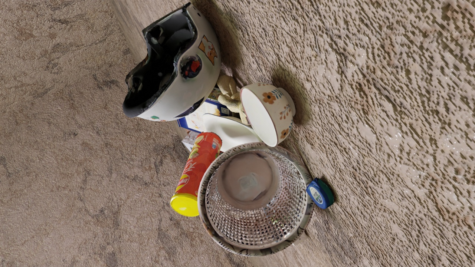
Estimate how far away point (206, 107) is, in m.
0.89
